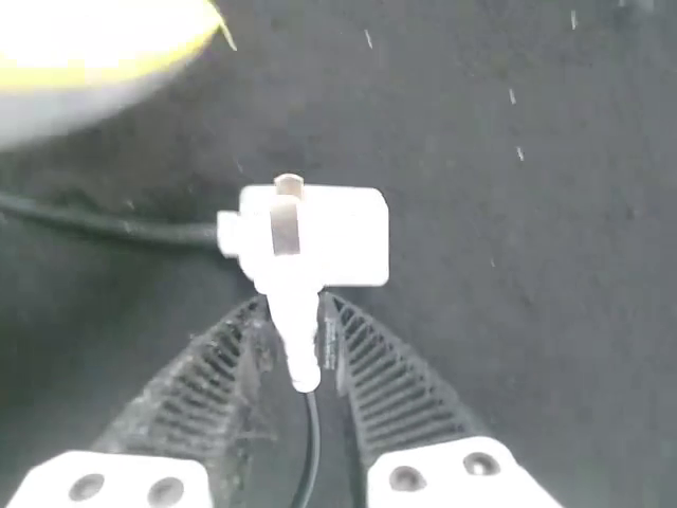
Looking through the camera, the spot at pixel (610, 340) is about 20 centimeters away.
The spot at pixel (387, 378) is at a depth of 10 centimeters.
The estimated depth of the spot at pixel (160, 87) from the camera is 17 centimeters.
